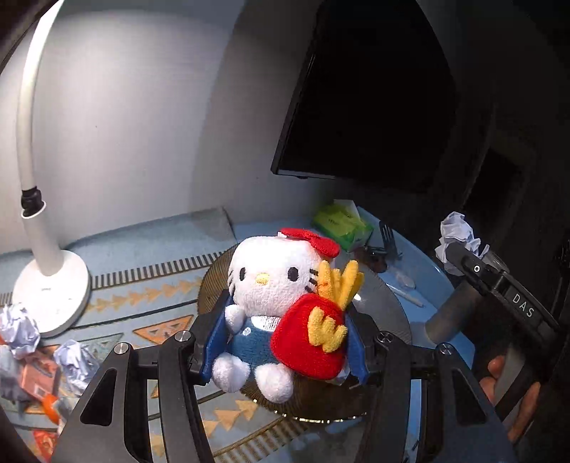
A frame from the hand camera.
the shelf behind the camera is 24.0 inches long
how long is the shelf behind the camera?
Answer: 24.0 inches
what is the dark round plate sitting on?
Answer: the plate is on a patterned cloth covering the table.
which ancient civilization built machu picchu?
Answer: the inca
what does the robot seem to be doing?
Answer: picking up or placing a plush toy
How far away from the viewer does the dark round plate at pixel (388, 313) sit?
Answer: 0.280 meters
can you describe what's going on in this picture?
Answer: a two-jawed gripper is holding a white cat plush with a red bow above a dark round plate on a patterned cloth. there's a white lamp stand and some crumpled wrappers on the left, and a dark screen and a green pack toward the back. another robot arm and part of a person's hand show up on the right.
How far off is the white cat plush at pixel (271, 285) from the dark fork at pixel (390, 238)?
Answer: 0.463 meters
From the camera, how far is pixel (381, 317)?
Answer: 0.283 meters
